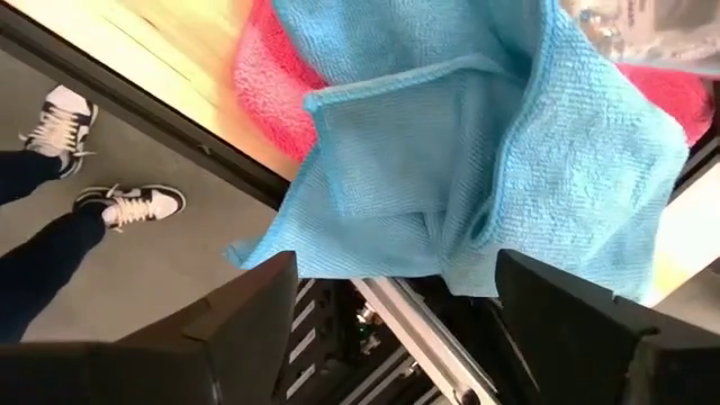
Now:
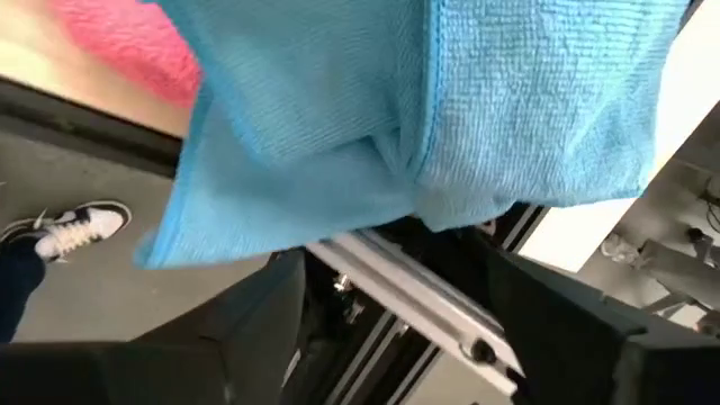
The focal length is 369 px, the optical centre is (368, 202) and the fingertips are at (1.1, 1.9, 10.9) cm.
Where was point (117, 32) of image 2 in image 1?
[268, 106]
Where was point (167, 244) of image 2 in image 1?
[257, 253]
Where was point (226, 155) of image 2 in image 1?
[317, 203]
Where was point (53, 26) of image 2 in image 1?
[226, 92]
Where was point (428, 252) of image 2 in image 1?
[445, 310]
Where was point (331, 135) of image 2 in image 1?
[395, 207]
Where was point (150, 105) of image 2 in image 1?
[273, 154]
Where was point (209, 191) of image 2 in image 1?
[298, 224]
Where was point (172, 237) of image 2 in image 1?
[266, 251]
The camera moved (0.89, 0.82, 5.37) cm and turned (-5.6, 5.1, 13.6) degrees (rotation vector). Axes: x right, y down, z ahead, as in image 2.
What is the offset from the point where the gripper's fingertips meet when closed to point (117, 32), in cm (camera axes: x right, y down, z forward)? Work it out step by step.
Same point in image 1: (268, 106)
Lens distortion: small
With the camera's turn undone = (268, 106) rotated by (5.6, -5.1, -13.6) degrees = (203, 95)
Shift in x = 203 − 117 = 86 px
Pixels from centre = 203 − 368 = -165 px
Depth = (focal length × move right − pixels from centre × move ahead) ÷ shift = (369 × 0.89 − (-165) × 5.37) ÷ 86 = (328.41 − (-886.05)) ÷ 86 = 1214.46 ÷ 86 = 14.1 cm
Right of the camera ≈ -9.7 cm
Down from the camera ≈ -6.6 cm
From the fingertips = (right, down, depth) − fingertips = (-9.7, -6.6, 14.1) − (1.1, 1.9, 10.9) = (-10.8, -8.5, 3.2) cm
Would closing now pinch that exact spot? no
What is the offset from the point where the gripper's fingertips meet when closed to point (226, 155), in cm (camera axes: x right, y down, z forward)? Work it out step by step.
Same point in image 1: (317, 203)
Lens distortion: small
With the camera's turn undone = (317, 203) rotated by (5.6, -5.1, -13.6) degrees = (281, 183)
Shift in x = 281 − 226 = 55 px
Pixels from centre = 281 − 368 = -87 px
Depth = (focal length × move right − pixels from centre × move ahead) ÷ shift = (369 × 0.89 − (-87) × 5.37) ÷ 55 = (328.41 − (-467.19)) ÷ 55 = 795.6 ÷ 55 = 14.5 cm
Right of the camera = (x − centre x) × depth ÷ focal length = (226 − 368) × 14.5 ÷ 369 = -5.6 cm
Down from the camera = (y − centre y) × depth ÷ focal length = (155 − 202) × 14.5 ÷ 369 = -1.8 cm
From the fingertips = (right, down, depth) − fingertips = (-5.6, -1.8, 14.5) − (1.1, 1.9, 10.9) = (-6.7, -3.7, 3.6) cm
Would closing now pinch that exact spot? no
